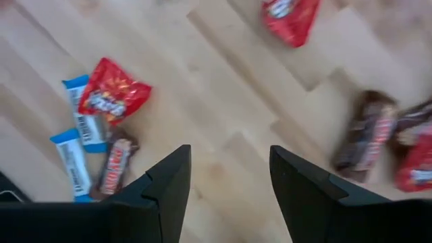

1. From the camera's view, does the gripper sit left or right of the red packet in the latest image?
right
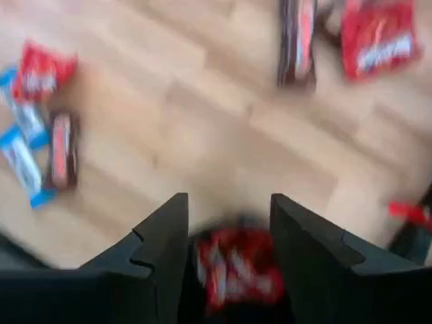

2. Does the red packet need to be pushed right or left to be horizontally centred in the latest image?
right
